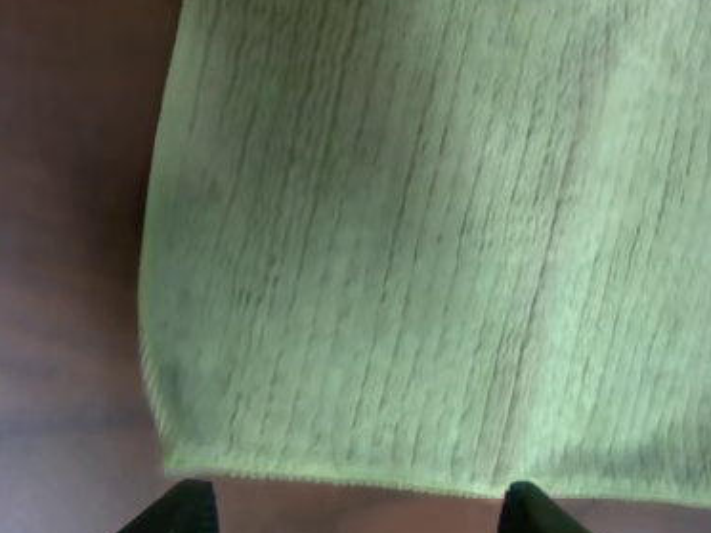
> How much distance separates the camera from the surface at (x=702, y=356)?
248 mm.
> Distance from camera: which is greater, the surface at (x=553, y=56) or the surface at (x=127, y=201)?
The surface at (x=553, y=56).
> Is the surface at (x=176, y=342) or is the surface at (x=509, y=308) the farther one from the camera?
The surface at (x=509, y=308).
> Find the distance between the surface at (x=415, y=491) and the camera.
199 mm.
